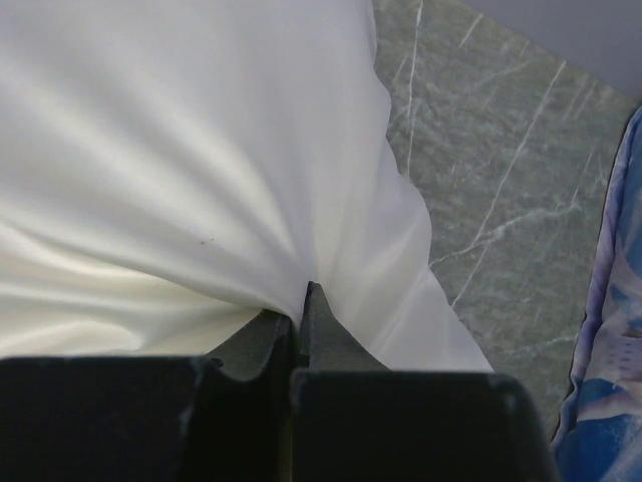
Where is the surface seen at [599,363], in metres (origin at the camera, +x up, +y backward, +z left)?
(-0.157, -0.512, -0.369)

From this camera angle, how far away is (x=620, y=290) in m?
0.511

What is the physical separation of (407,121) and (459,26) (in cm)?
15.3

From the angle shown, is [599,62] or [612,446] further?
[599,62]

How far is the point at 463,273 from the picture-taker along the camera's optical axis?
1.653 ft

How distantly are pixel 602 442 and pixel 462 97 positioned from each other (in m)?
0.460

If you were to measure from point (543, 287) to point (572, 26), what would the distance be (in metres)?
0.344

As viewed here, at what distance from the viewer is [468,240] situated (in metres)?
0.506

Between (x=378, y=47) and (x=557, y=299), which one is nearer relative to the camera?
(x=378, y=47)

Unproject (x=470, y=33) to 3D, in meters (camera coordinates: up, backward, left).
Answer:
(0.276, -0.511, -0.199)

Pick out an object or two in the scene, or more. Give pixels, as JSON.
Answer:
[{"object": "plump white pillow", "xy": [202, 132]}]

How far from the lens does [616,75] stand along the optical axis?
564mm

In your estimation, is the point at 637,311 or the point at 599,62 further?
the point at 599,62

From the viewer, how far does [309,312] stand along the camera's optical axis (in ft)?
0.353

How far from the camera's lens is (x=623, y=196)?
1.873ft

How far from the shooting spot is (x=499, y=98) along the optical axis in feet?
1.717

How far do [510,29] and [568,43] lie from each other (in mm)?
82

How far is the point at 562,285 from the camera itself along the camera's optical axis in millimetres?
552
